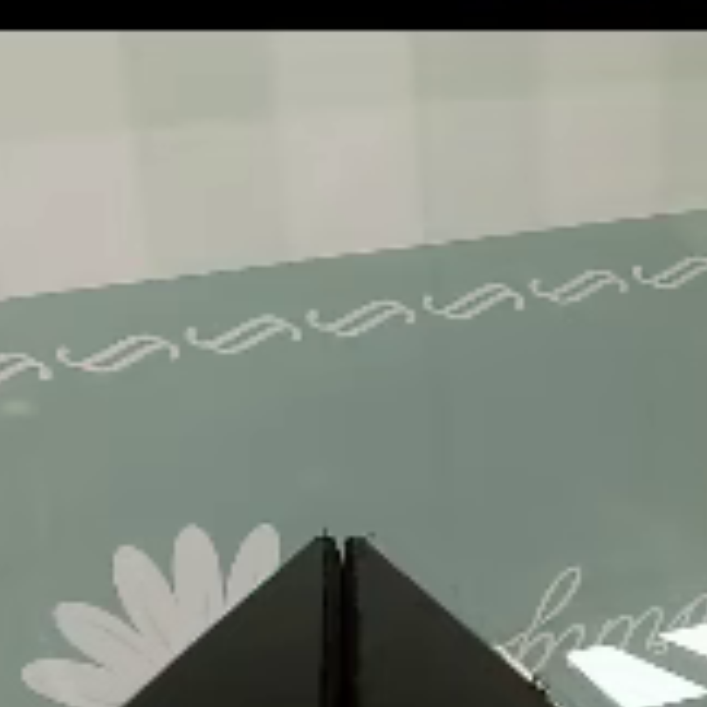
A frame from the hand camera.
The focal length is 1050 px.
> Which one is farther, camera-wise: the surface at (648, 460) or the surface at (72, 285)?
surface at (648, 460)
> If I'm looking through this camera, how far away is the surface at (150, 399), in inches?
11.7
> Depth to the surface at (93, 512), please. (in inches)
11.7
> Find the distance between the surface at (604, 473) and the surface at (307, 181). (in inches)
5.4
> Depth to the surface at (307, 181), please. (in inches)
11.8
